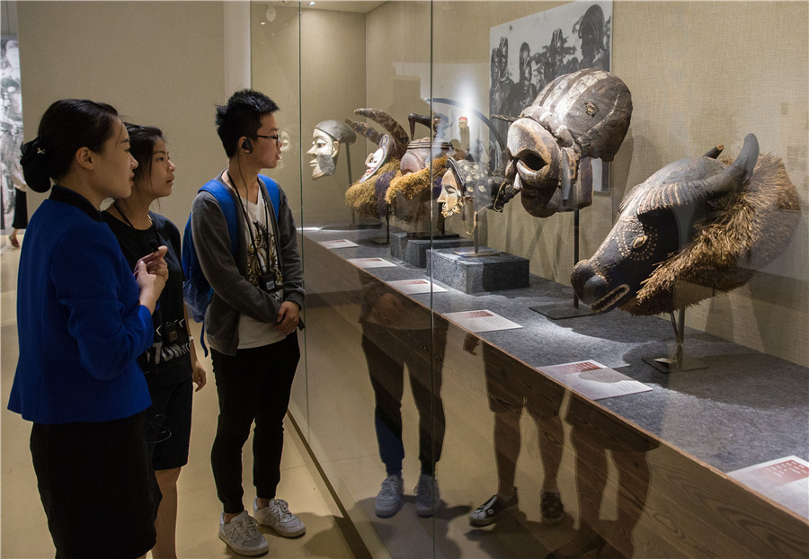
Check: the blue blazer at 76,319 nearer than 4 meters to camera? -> Yes
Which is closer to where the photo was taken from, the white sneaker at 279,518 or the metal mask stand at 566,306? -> metal mask stand
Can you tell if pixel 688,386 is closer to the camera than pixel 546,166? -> Yes
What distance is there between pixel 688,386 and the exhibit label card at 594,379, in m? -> 0.22
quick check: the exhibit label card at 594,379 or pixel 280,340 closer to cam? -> exhibit label card at 594,379
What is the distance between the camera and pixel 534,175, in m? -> 2.63
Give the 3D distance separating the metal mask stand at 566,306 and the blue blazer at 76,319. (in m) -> 1.11
